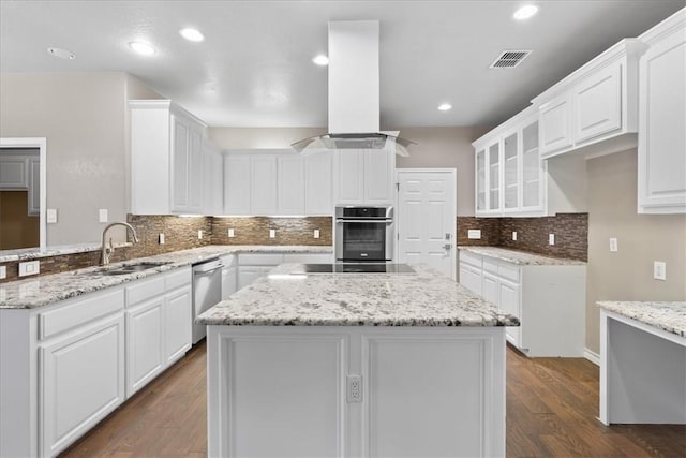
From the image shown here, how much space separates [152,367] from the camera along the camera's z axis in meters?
2.79

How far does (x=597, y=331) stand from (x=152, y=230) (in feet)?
14.5

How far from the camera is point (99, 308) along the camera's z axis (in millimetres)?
2182

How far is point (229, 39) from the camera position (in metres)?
2.77

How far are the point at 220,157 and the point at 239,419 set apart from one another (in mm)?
3997

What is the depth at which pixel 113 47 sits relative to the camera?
2.90m

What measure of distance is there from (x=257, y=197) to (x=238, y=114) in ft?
3.68

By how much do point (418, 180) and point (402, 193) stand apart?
0.30m

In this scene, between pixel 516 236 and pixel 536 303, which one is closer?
pixel 536 303

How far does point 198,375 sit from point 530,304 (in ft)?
10.00

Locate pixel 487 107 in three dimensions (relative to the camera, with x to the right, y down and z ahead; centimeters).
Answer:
(177, -149, 443)

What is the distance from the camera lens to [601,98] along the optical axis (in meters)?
2.51

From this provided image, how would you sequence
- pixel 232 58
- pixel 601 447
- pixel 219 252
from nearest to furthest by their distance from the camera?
pixel 601 447 → pixel 232 58 → pixel 219 252

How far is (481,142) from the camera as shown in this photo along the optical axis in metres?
4.92

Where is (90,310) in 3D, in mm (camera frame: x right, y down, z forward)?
(-1475, 476, 2111)

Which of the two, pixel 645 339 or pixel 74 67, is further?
pixel 74 67

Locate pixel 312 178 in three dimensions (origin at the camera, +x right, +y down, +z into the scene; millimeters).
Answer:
(-418, -689, 4941)

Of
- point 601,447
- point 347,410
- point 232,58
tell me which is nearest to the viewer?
point 347,410

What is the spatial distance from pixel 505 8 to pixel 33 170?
499 centimetres

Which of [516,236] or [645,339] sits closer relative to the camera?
[645,339]

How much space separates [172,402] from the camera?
2572mm

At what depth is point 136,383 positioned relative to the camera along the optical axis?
8.43 feet

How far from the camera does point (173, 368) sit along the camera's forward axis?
3.17 m
